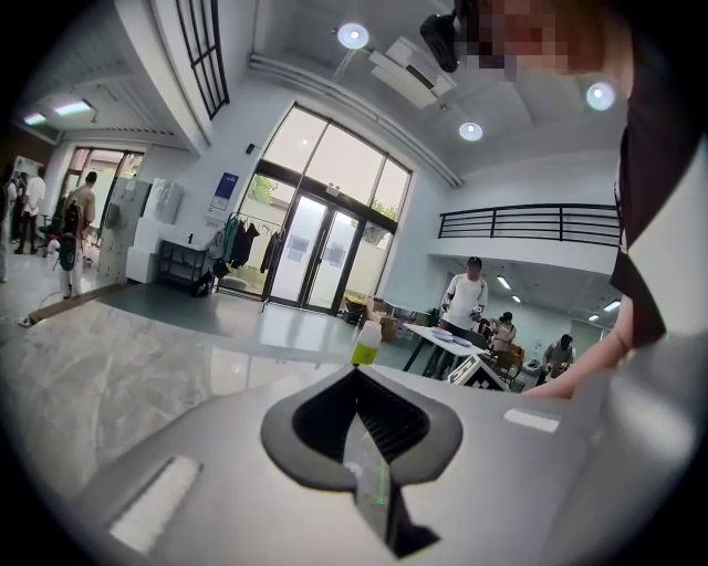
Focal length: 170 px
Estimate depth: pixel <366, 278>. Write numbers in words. four hundred one centimetres
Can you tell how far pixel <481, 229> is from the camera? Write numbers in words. three hundred twenty-seven centimetres
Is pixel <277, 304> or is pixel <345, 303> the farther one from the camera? pixel <345, 303>
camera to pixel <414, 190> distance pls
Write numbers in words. three hundred eighty-eight centimetres
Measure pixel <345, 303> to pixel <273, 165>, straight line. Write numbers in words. three hundred twenty-six centimetres
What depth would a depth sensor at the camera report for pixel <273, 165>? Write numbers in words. two hundred sixty-six centimetres
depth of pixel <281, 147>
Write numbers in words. two hundred sixty-six centimetres
